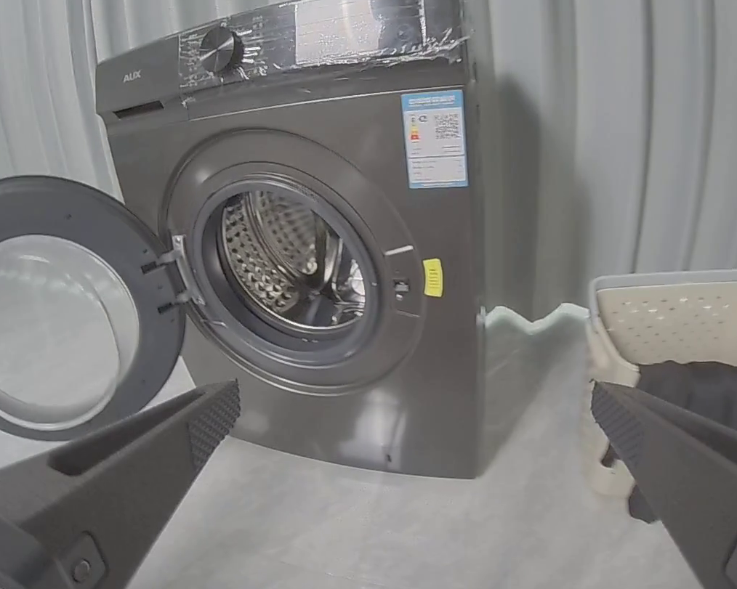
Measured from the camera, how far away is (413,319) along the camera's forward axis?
0.529m

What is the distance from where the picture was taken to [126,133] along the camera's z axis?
515 millimetres

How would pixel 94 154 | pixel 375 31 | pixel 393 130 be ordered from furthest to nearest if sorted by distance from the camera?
pixel 94 154 → pixel 393 130 → pixel 375 31

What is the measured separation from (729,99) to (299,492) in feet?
4.515

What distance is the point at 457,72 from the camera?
0.337 m

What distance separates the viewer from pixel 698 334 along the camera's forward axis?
0.614 m

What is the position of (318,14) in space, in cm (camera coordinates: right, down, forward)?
(-6.3, -30.3, 34.1)

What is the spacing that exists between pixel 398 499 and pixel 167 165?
28.11 inches

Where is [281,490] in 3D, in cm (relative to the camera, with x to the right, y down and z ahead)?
(-18.0, 41.0, 76.8)

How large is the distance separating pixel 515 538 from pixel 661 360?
1.486 ft

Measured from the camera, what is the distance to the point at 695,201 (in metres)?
0.749

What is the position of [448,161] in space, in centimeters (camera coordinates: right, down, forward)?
(8.8, -14.5, 39.3)

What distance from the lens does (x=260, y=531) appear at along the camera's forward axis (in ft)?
2.262

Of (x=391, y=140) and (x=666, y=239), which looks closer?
(x=391, y=140)

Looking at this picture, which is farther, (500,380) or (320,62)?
(500,380)

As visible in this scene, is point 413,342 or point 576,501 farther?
point 576,501

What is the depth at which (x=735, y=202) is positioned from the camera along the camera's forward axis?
728mm

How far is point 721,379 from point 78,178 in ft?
6.473

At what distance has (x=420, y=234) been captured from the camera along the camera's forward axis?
45.3 cm

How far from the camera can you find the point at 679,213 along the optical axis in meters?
0.787

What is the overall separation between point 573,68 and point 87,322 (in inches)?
44.52

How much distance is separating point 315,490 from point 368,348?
0.383 metres

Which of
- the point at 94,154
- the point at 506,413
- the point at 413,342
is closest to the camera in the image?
the point at 413,342
